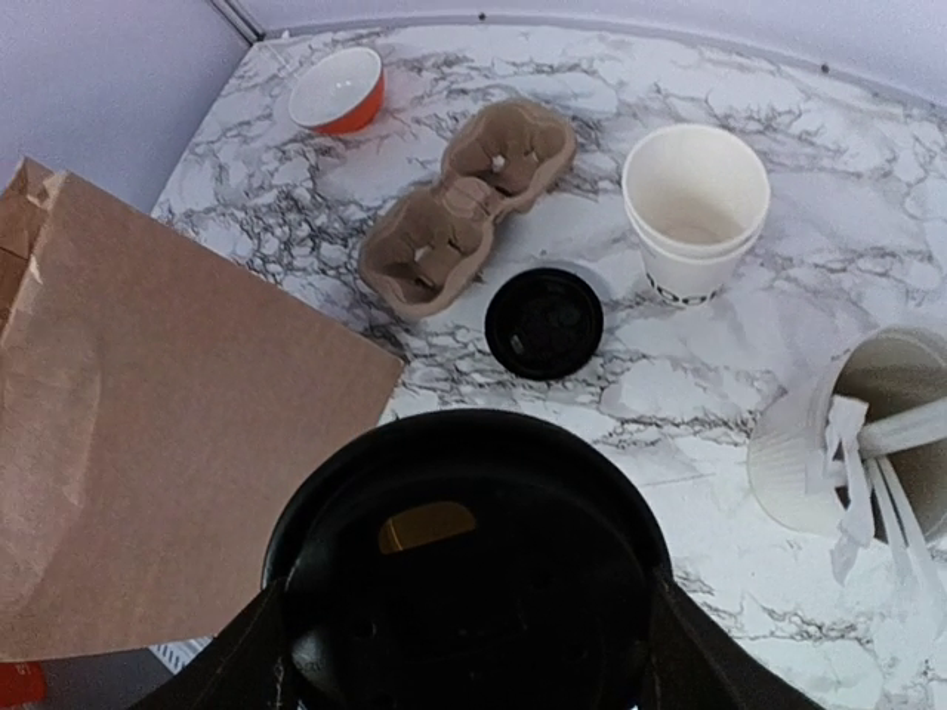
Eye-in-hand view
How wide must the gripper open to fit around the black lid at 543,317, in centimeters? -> 8.9 cm.
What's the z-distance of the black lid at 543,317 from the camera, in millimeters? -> 398 mm.
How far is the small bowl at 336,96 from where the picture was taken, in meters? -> 0.534 m.
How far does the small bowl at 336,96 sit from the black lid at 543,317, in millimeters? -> 368 mm.
